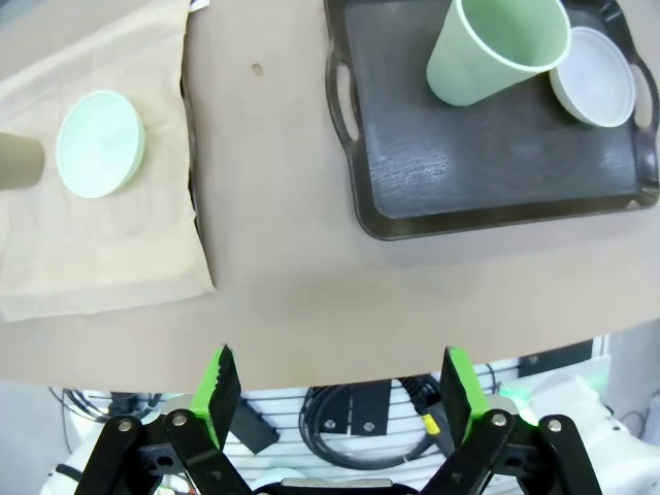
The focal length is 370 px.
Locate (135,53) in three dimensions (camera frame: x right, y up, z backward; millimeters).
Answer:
(-230, 233, -345)

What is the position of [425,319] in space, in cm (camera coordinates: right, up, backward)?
(9.9, -7.0, -39.8)

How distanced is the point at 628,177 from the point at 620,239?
8.0 cm

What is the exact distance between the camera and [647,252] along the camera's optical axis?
37.7 centimetres

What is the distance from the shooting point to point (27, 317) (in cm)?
41.6

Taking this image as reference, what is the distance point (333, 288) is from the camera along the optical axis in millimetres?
395

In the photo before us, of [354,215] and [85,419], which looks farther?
[85,419]

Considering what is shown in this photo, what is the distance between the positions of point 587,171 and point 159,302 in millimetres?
527

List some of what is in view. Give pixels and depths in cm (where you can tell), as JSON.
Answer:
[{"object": "dark tray", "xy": [464, 170], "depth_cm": 36.9}, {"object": "pale green cup", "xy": [498, 46]}, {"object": "mint-green bowl", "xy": [100, 142], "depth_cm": 35.9}, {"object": "beige mat", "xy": [93, 248], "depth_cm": 38.6}]

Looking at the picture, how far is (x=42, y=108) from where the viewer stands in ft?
1.195

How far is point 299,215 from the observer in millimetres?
385

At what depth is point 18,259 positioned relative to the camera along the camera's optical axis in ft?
1.296

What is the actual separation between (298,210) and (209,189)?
100 mm

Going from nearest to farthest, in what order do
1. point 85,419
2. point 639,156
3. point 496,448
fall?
point 496,448 < point 639,156 < point 85,419

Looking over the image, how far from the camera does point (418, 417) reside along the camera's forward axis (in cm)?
57.2

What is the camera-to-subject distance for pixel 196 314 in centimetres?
40.5

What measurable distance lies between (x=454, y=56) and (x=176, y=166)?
0.956 feet

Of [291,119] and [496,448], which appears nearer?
[496,448]
